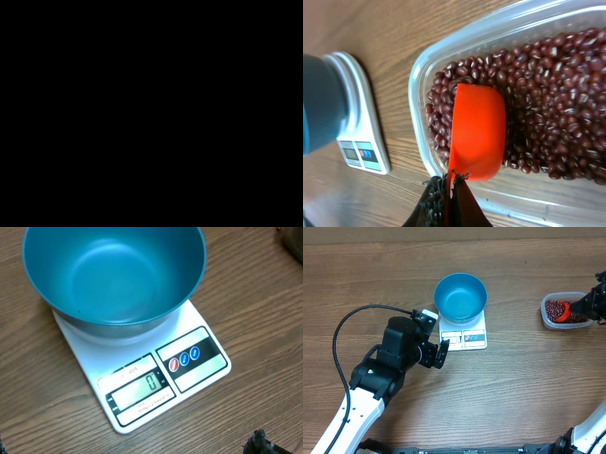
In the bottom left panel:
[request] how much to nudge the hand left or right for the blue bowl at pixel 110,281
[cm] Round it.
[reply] 2 centimetres left.
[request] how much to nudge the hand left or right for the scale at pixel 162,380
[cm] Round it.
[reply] 4 centimetres right.
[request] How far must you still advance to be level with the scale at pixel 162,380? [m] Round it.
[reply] 0.16 metres.
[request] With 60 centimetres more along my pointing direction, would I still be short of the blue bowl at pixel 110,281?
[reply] No.
